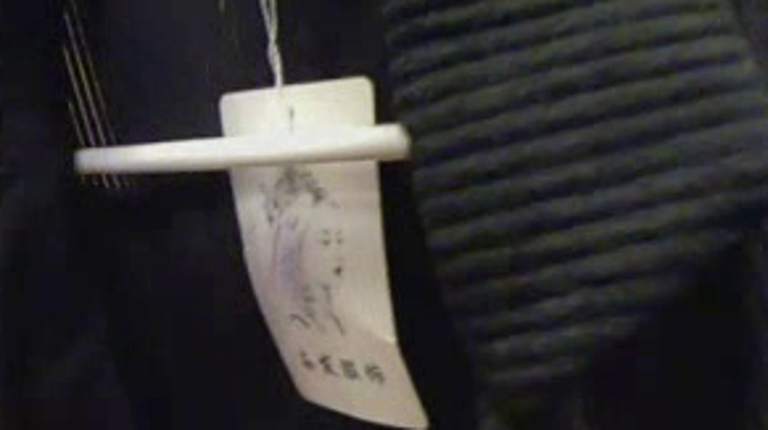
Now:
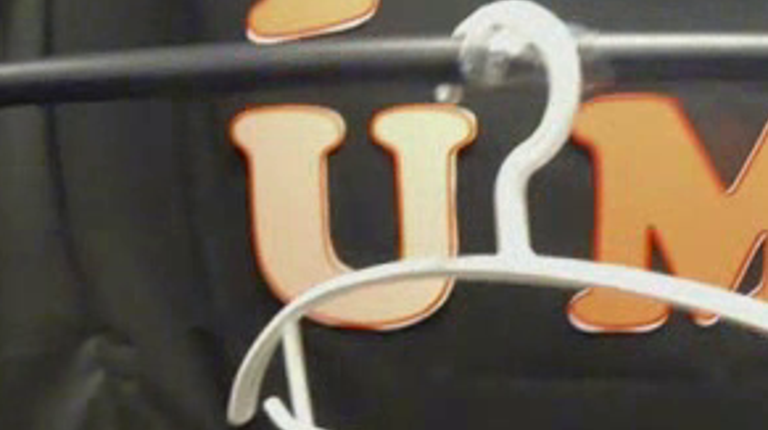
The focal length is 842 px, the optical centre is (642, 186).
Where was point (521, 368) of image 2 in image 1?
hidden
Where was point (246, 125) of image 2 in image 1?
out of view
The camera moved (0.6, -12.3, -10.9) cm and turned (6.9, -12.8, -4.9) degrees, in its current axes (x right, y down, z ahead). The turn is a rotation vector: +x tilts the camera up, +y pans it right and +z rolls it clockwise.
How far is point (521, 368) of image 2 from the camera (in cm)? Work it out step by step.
Match in image 1: hidden, so can't triangulate
Estimated depth: about 102.6 cm
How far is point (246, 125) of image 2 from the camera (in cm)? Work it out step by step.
Match in image 1: out of view, so can't triangulate
Estimated depth: about 99.3 cm
